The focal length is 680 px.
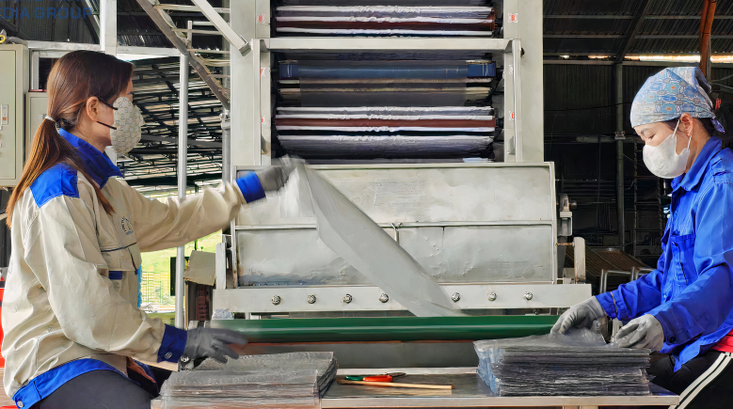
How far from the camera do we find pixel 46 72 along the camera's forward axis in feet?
17.3

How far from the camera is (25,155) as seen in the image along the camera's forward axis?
4.36 meters

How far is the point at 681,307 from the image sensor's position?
1676 mm

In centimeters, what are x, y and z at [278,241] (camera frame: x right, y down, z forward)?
(-39, 16, 295)

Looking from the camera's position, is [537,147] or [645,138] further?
[537,147]

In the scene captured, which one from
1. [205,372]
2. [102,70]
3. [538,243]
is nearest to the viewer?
[205,372]

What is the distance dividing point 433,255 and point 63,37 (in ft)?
34.4

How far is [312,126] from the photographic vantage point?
3286 mm

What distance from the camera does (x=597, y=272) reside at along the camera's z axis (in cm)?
1129

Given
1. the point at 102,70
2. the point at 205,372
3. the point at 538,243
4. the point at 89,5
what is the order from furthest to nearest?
1. the point at 89,5
2. the point at 538,243
3. the point at 102,70
4. the point at 205,372

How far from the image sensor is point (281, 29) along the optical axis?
3319 mm

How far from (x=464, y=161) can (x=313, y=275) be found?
0.94m

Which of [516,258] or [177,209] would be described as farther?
[516,258]

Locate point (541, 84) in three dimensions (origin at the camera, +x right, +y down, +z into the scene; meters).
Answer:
(0.89, -0.61, 3.43)

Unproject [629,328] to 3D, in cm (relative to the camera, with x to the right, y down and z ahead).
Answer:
(64, 30, 163)

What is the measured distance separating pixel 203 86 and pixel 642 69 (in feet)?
32.8

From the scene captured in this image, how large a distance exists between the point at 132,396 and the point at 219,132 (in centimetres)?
1315

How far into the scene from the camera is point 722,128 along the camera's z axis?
2.03 meters

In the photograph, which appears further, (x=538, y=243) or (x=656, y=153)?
(x=538, y=243)

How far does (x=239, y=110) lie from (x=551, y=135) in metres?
13.2

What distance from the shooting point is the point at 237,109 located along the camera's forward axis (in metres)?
3.22

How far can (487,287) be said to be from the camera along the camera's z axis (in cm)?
287

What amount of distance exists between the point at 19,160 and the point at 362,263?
319cm
